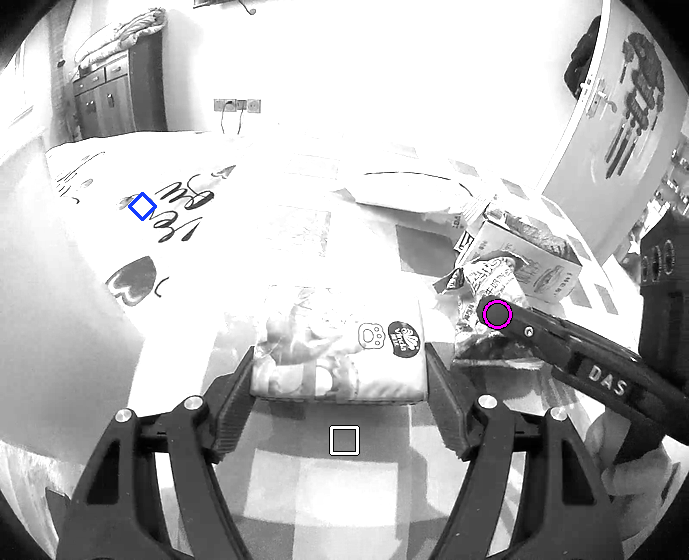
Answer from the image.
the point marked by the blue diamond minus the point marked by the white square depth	24 cm.
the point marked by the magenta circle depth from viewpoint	12 cm.
